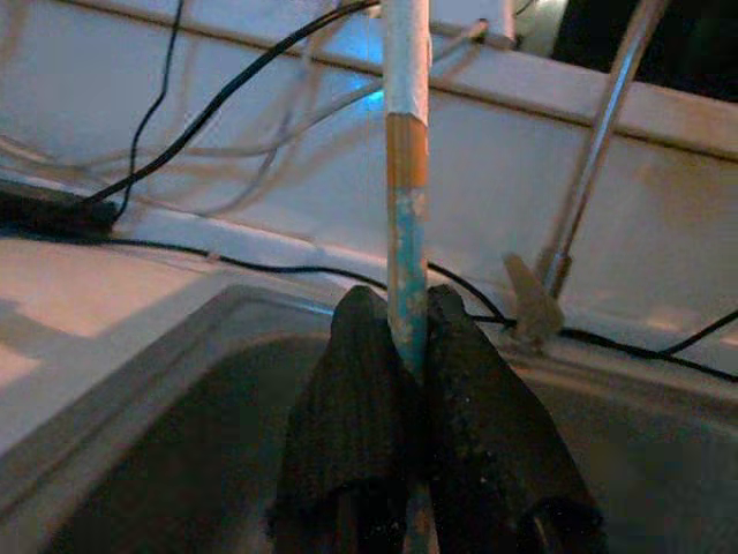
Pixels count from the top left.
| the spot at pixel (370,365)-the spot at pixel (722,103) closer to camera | the spot at pixel (370,365) |
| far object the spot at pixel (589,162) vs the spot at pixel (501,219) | the spot at pixel (501,219) |
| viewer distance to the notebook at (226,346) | notebook not found |
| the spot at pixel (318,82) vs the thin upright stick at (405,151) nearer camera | the thin upright stick at (405,151) |
